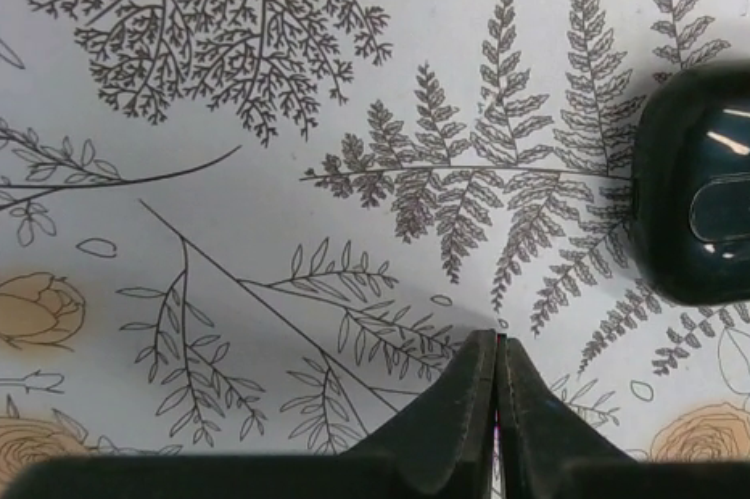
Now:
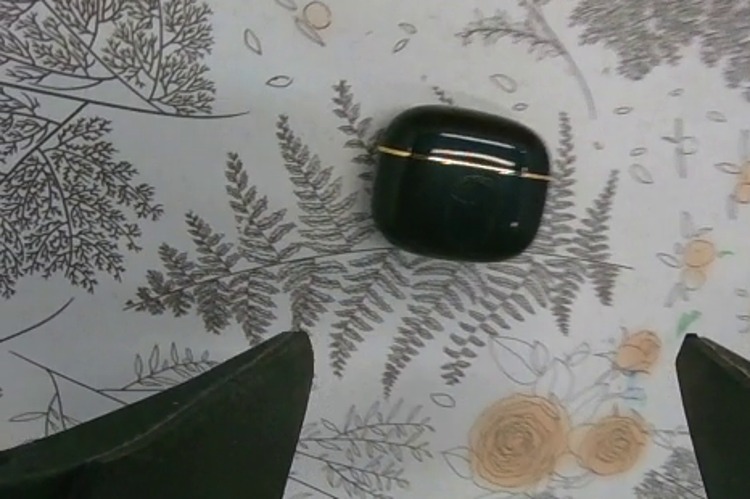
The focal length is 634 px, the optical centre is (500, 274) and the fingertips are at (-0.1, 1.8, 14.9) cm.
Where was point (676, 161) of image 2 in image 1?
out of view
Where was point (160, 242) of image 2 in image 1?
[374, 97]
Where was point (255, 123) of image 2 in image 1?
out of view
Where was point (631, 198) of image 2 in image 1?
out of view
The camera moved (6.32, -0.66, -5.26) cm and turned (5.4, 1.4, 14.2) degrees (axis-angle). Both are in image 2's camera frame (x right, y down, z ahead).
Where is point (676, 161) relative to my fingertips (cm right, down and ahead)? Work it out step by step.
Same point in image 1: out of view, so can't triangulate
Depth ≈ 22.7 cm
Right of the camera = (x - centre x) · depth / focal length = (676 - 500) · 22.7 / 634 = 6.3 cm
Down from the camera = (y - centre y) · depth / focal length = (161 - 274) · 22.7 / 634 = -4.0 cm
From the fingertips = (right, down, depth) - fingertips = (6.3, -4.0, 22.7) - (-0.1, 1.8, 14.9) = (6.4, -5.8, 7.8) cm
Would the fingertips close on that exact spot? no
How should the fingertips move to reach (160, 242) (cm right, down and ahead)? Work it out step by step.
Same point in image 1: (374, 97)
Lens distortion: small
Corrected for the turn = (374, 97) rotated by (-5.4, -1.4, -14.2) degrees = (329, 196)
Disparity in x = 329 - 160 = 169 px
Pixels from centre = 329 - 500 = -171 px
Depth = (focal length · move right - pixels from centre · move ahead) / disparity = (634 · 6.32 - (-171) · (-5.26)) / 169 = (4006.88 - 899.46) / 169 = 3107.42 / 169 = 18.4 cm
Right of the camera ≈ -10.0 cm
Down from the camera ≈ -1.0 cm
From the fingertips = (right, down, depth) - fingertips = (-10.0, -1.0, 18.4) - (-0.1, 1.8, 14.9) = (-9.9, -2.8, 3.5) cm
Would the fingertips close on that exact spot? no
